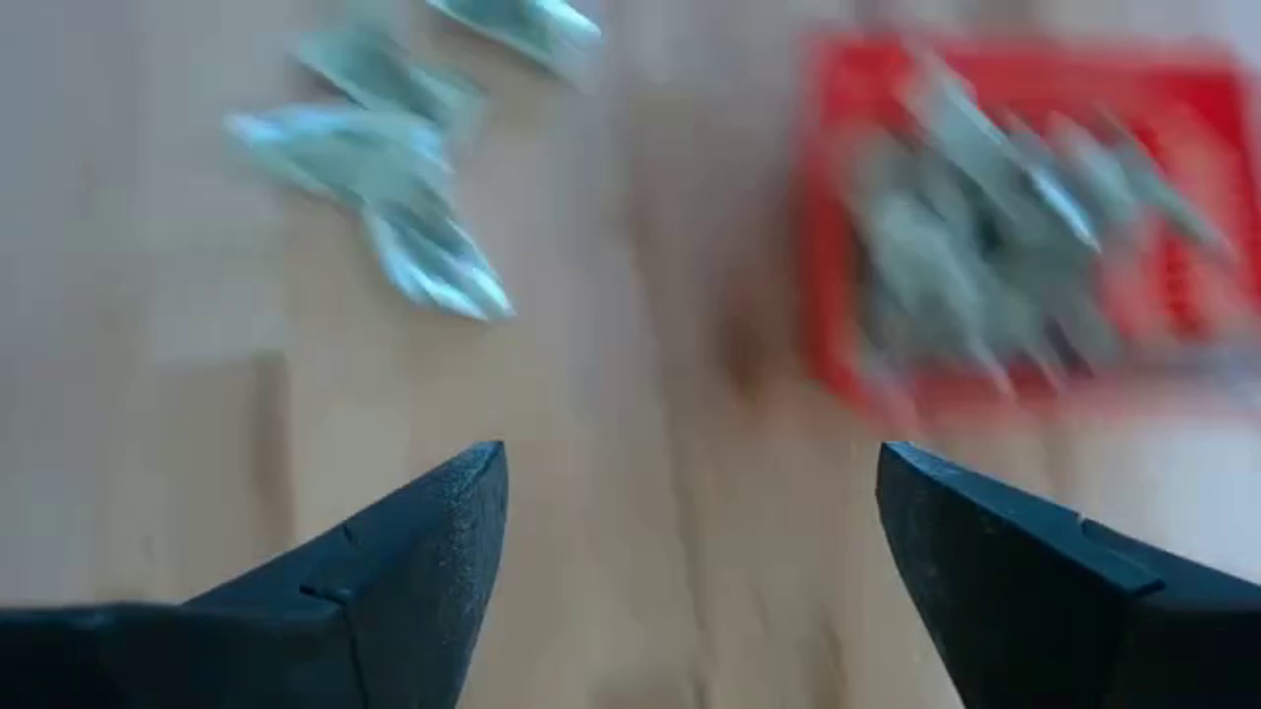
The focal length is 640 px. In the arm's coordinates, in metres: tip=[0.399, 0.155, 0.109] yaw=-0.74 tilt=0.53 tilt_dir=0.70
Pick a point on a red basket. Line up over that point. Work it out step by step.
Red basket: pixel (1171, 89)
Going straight down, the gripper lands at: (646, 464)
Error right in the image ≈ 0.179 m
Error up in the image ≈ 0.128 m
Image right, in the arm's axes = (cos(yaw), sin(yaw)) = (cos(-0.74), sin(-0.74)) = (0.738, -0.674)
Image up, in the arm's axes = (-sin(yaw), cos(yaw)) = (0.674, 0.738)
Move = error right · image right + error up · image up = 0.179 · (0.738, -0.674) + 0.128 · (0.674, 0.738) = (0.218, -0.026) m
Target = tip + move = (0.399, 0.155) + (0.218, -0.026) = (0.617, 0.129) m
Length of the move = √(0.218² + (-0.026)²) = 0.220 m
Lined up before moving (within 0.02 m)? 0.220 ≥ 0.02, so no
